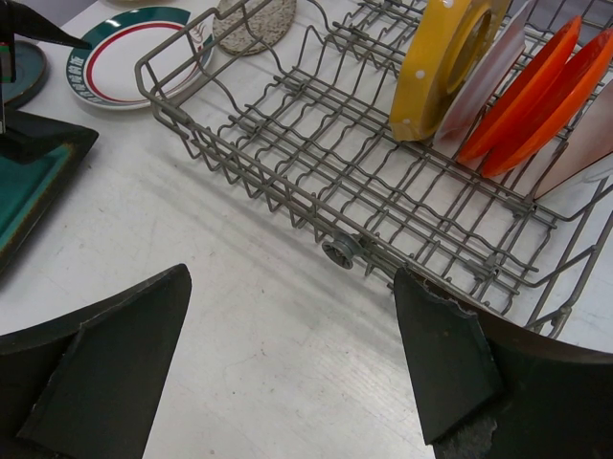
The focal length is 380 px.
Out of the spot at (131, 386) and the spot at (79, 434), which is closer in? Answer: the spot at (79, 434)
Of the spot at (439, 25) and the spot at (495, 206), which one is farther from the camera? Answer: the spot at (495, 206)
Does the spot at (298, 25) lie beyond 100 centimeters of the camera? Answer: no
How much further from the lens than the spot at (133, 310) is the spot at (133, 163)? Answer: 33.9 centimeters
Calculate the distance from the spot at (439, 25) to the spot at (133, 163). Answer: 35.2 centimeters
